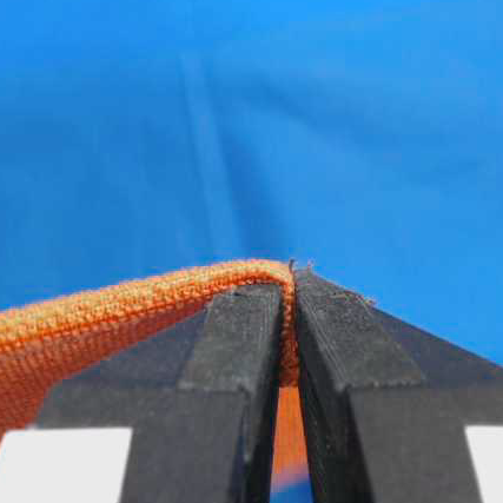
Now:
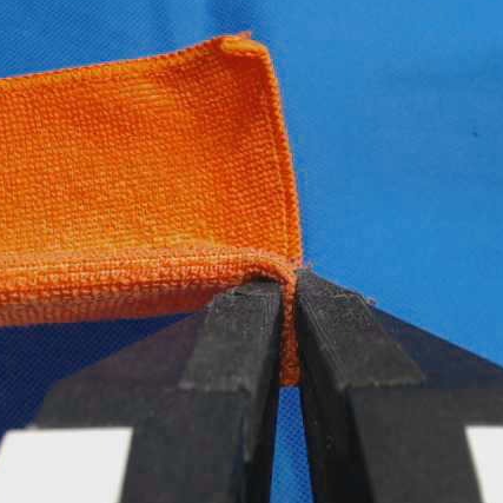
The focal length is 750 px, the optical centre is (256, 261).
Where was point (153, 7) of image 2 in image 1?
hidden
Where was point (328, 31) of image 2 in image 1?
hidden
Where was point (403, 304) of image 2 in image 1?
out of view
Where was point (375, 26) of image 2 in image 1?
hidden
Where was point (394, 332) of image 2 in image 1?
on the gripper
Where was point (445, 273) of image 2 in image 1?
out of view
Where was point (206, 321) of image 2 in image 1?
on the gripper
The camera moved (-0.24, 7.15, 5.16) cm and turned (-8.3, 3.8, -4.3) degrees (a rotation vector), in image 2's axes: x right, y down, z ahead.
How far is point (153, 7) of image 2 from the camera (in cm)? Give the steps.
Same point in image 1: hidden, so can't triangulate
Estimated depth: about 25.0 cm
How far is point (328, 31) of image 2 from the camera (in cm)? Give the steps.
Same point in image 1: hidden, so can't triangulate
Estimated depth: about 25.1 cm
